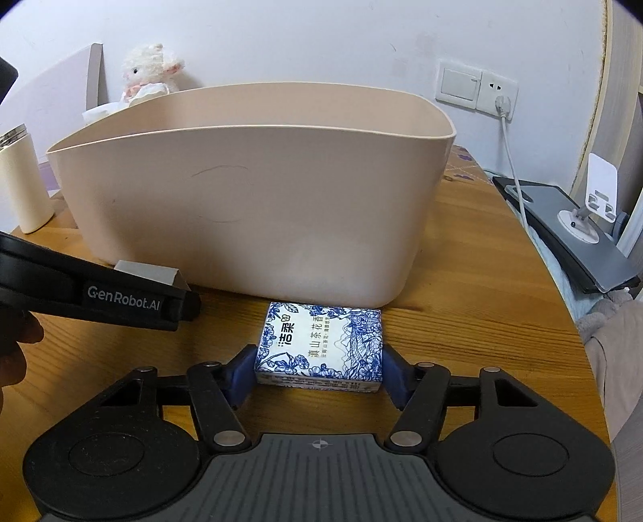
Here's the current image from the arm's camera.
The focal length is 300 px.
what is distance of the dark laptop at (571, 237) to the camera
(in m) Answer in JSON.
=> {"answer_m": 0.37}
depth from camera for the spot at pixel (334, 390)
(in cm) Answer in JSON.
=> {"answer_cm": 15}
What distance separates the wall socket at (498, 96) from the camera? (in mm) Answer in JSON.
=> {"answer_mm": 433}
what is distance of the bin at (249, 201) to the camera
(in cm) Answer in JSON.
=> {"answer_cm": 13}
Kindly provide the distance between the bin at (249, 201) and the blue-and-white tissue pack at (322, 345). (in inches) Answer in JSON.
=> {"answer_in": 3}
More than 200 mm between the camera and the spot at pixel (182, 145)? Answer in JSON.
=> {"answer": false}
